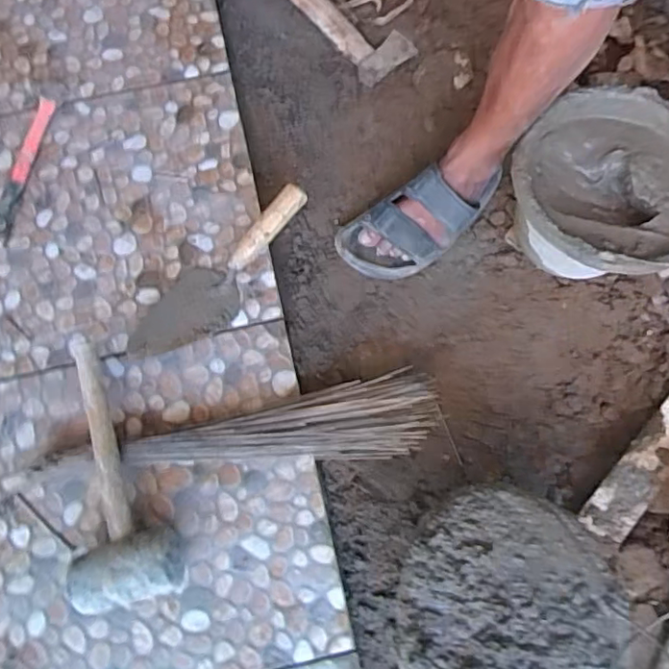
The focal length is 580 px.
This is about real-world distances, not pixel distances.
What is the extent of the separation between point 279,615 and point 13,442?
0.39 meters

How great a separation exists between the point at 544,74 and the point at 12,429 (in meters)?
0.73

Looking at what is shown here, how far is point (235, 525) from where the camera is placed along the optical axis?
0.70 m

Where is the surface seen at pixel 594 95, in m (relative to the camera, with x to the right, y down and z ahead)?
(0.314, -0.289, 0.705)

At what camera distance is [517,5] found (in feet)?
1.79

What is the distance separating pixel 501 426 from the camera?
76.3 centimetres

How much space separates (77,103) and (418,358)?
61.8cm

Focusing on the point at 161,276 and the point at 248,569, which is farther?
the point at 161,276

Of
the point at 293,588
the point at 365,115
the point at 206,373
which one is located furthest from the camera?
the point at 365,115

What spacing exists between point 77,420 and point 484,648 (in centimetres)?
53.0

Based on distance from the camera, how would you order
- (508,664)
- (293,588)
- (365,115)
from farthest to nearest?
(365,115), (293,588), (508,664)

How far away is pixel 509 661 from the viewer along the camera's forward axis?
53.0 cm

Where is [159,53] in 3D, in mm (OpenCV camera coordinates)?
(-265, -425, 882)

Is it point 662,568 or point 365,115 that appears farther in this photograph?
point 365,115

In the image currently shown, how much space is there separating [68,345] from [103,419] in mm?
138

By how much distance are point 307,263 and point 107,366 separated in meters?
0.30

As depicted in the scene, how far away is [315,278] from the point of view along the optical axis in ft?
2.65

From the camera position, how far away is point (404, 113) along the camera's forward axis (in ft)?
2.89

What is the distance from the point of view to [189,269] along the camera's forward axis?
787 mm

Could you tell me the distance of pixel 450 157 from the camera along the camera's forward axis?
741 millimetres

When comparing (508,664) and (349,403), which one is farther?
(349,403)

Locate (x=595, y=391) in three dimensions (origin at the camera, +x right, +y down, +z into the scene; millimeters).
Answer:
(354, 78, 791)

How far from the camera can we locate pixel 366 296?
80.7cm
